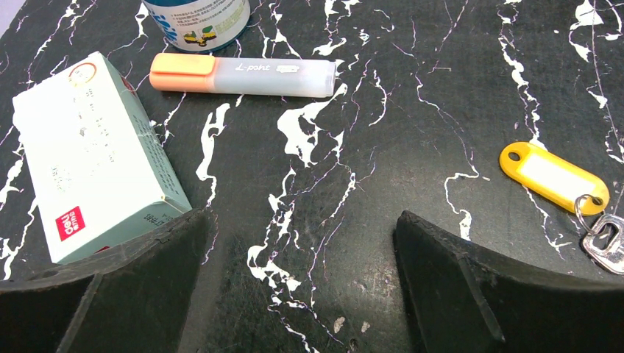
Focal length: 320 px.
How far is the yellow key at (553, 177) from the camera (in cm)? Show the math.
Real size: about 2.1 cm
Edge pixels: (544, 197), (563, 159)
Apparent size = sqrt((563 - 544)^2 + (197 - 159)^2) = 42 px
Depth = focal length * real size / apparent size = 320 * 2.1 / 42 = 16.0 cm
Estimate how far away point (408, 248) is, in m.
0.134
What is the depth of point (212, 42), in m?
0.211
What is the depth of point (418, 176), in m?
0.165
